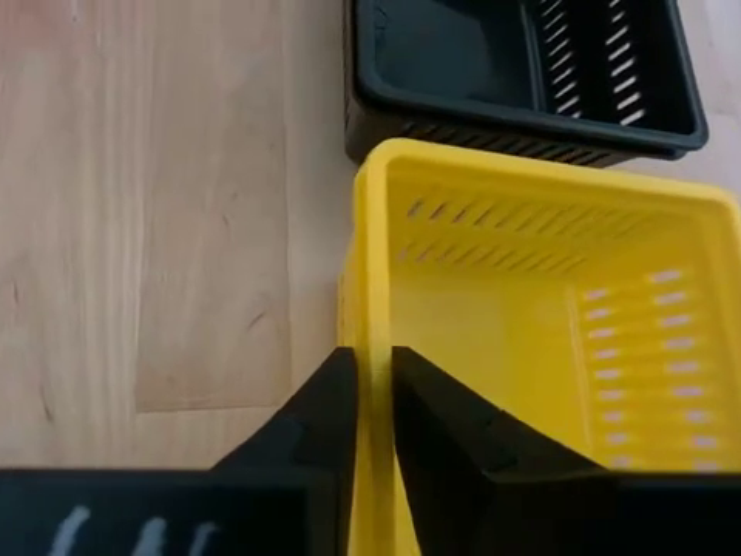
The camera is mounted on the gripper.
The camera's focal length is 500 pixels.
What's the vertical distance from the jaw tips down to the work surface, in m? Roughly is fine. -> 0.05
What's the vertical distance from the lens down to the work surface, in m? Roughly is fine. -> 0.16
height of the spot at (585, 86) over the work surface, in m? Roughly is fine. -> 0.02
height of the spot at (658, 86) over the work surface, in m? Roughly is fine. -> 0.05
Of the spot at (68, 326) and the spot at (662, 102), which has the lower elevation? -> spot at (68, 326)
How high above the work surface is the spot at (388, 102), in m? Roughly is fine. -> 0.05
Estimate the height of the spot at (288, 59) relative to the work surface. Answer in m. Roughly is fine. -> 0.00
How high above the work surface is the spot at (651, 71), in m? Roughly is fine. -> 0.05
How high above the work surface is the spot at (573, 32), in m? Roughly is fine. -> 0.02
